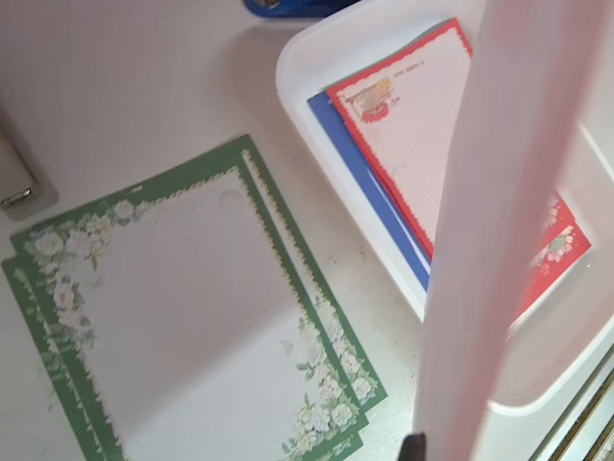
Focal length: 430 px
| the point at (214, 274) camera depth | 38.8 cm |
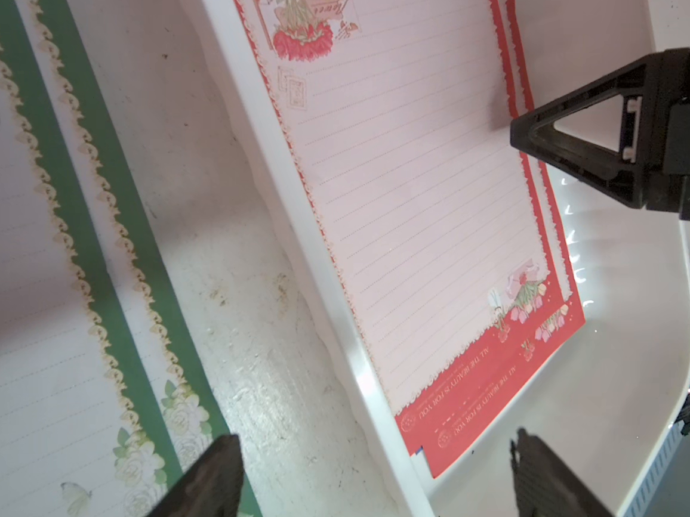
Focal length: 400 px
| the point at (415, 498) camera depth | 14.4 cm |
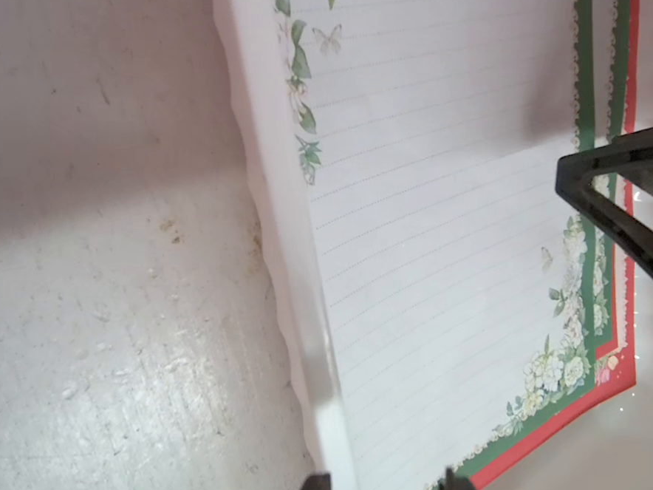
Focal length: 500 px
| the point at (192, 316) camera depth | 17.1 cm |
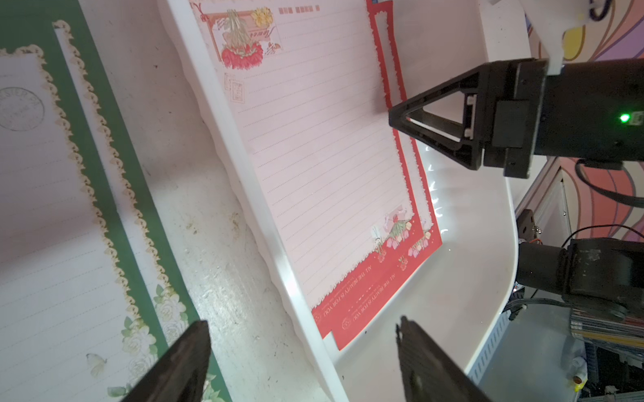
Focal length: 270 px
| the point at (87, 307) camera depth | 13.8 cm |
